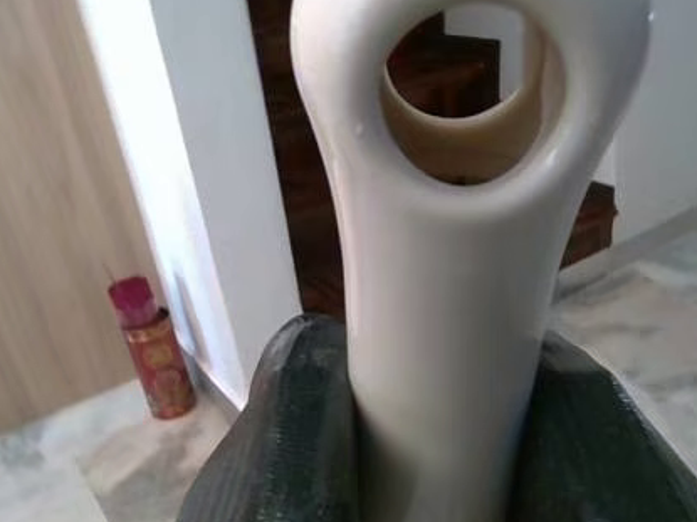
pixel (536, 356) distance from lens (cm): 7.2
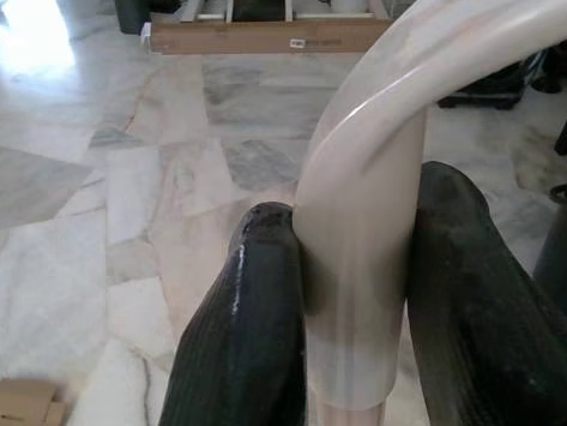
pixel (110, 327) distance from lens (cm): 90.8
